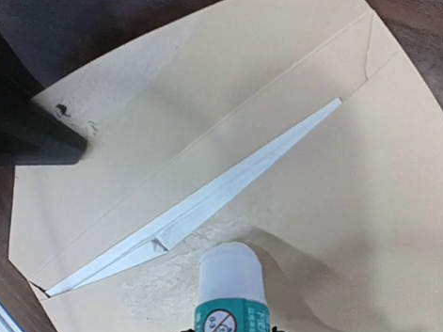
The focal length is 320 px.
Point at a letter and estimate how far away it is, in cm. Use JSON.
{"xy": [203, 203], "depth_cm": 11.3}
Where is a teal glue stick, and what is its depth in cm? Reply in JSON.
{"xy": [230, 321], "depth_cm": 8.0}
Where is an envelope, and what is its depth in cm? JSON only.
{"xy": [391, 170], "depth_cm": 8.9}
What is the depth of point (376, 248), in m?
0.094
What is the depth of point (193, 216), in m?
0.116
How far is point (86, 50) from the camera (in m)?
0.127
